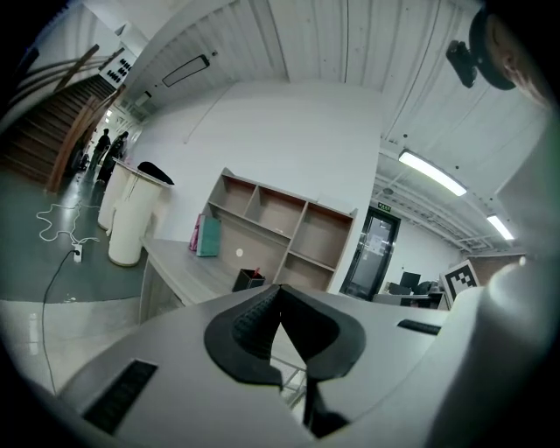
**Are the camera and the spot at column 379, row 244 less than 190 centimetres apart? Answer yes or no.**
No

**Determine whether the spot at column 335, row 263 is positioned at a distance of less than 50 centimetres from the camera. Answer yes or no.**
No

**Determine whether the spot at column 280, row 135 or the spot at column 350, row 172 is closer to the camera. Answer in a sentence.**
The spot at column 350, row 172 is nearer.

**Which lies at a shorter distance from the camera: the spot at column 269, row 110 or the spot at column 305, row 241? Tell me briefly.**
the spot at column 305, row 241

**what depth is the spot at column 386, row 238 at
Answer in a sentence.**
That's 294.0 centimetres.

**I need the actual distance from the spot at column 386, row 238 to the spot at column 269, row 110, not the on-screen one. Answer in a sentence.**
That's roughly 381.9 centimetres.

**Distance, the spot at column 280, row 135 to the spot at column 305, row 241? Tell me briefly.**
Estimated: 85.7 centimetres.

